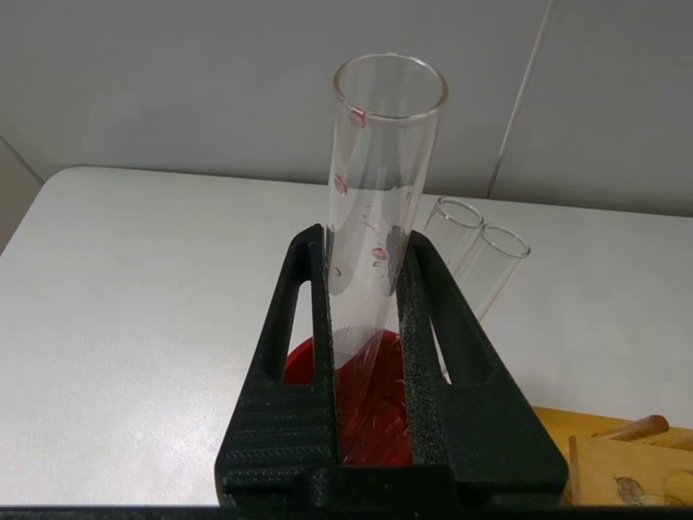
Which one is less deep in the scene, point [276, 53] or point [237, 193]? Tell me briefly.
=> Checking point [276, 53] against point [237, 193], the one with less depth is point [276, 53].
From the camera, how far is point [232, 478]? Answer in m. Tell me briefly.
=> Along the camera's viewing axis, point [232, 478] is 0.067 m out.
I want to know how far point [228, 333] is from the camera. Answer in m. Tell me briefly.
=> Relative to the camera, point [228, 333] sits at a depth of 0.324 m.
